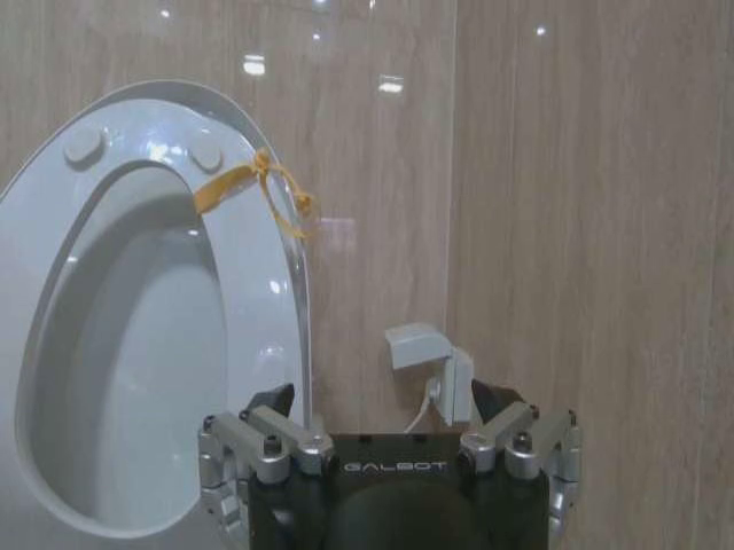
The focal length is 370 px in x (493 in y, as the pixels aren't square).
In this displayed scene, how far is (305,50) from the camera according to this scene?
766 mm

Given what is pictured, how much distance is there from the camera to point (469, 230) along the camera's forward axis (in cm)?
78.9

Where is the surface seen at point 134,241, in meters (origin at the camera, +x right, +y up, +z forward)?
(-0.291, 0.035, 0.452)

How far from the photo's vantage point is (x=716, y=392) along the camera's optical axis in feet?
0.970

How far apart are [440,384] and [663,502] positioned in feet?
1.318

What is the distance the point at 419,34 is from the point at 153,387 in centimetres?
71.5

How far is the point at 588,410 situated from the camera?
0.433 m

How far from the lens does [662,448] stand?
339mm

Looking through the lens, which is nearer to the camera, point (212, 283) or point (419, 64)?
point (212, 283)

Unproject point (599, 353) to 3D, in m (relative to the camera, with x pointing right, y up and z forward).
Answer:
(0.262, -0.064, 0.420)

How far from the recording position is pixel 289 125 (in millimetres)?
757

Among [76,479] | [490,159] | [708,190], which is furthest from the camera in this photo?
[490,159]

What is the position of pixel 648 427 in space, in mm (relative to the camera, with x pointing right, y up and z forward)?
(270, -108, 355)

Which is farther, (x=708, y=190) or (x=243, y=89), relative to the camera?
(x=243, y=89)

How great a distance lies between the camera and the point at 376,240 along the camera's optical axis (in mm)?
773

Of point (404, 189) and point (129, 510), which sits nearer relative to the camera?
point (129, 510)

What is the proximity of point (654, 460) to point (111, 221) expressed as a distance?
60.2 centimetres

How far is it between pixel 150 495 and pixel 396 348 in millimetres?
388

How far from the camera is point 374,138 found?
30.71 inches

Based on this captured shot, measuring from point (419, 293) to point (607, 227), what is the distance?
0.405 m

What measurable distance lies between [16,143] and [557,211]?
94.0cm

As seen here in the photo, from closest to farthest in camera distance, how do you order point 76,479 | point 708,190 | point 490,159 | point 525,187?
point 708,190, point 76,479, point 525,187, point 490,159

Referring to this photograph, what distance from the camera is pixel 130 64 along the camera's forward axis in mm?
714
